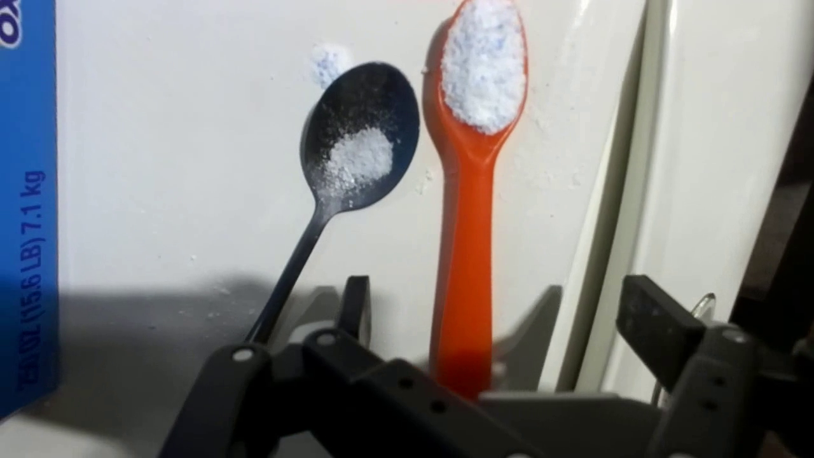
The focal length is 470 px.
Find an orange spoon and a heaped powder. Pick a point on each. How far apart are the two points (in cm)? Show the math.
Orange spoon: pixel (476, 198), depth ≈ 17.2 cm
Heaped powder: pixel (485, 64), depth ≈ 16.5 cm
Gap in the image plane ≈ 4.7 cm
Depth gap = 17.2 - 16.5 = 0.7 cm
Straight-line distance = √(gap in the image plane² + depth gap²) = √(4.7² + 0.7²) = 4.8 cm
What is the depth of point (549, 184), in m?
0.180
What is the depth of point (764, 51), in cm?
21.4
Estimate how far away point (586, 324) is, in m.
0.216
